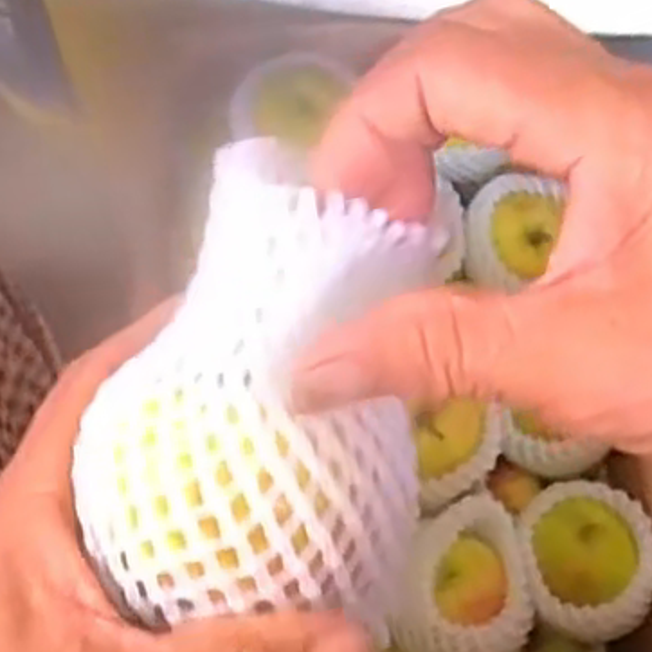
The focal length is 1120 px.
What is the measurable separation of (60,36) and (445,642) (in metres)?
0.511

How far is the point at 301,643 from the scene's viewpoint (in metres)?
0.250

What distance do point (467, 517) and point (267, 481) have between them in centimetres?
39.5

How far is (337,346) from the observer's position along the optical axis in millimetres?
235

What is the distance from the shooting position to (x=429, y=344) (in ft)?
0.761

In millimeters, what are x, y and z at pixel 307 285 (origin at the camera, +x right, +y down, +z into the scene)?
(-4, -9, 241)

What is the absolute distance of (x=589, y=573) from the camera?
0.588 m

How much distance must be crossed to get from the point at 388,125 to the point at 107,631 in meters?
0.123

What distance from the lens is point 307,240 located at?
23.7 cm

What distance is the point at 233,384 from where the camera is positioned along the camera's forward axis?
0.244 metres

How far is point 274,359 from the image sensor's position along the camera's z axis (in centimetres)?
24.2

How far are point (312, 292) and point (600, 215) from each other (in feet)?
0.210

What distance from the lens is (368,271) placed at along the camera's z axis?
251mm

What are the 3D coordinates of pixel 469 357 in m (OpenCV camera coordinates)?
(0.029, 0.006, 0.229)

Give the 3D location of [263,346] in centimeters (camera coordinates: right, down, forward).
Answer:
(-1.3, 0.4, 24.0)

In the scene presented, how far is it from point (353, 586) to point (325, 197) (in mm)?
88

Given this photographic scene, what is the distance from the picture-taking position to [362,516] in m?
0.252
